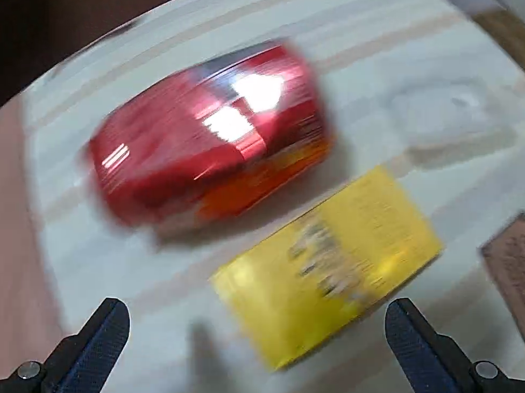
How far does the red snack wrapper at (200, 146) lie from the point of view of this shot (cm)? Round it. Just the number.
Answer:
15
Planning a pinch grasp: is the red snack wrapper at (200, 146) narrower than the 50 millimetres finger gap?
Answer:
no
